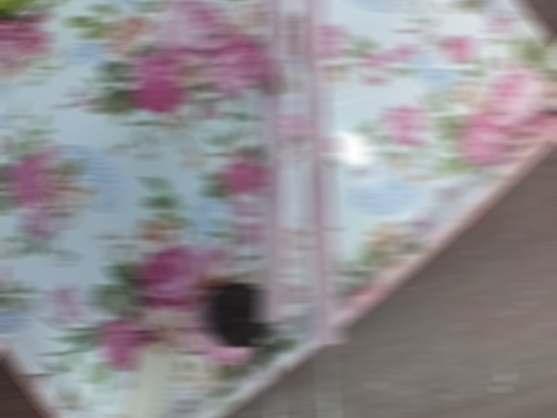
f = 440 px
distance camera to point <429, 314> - 7.6 in
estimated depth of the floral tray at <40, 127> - 7.5 in
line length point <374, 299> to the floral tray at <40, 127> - 6.9 in
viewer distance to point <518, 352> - 7.5 in
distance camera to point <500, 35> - 7.5 in
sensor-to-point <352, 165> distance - 7.4 in
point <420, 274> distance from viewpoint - 7.6 in
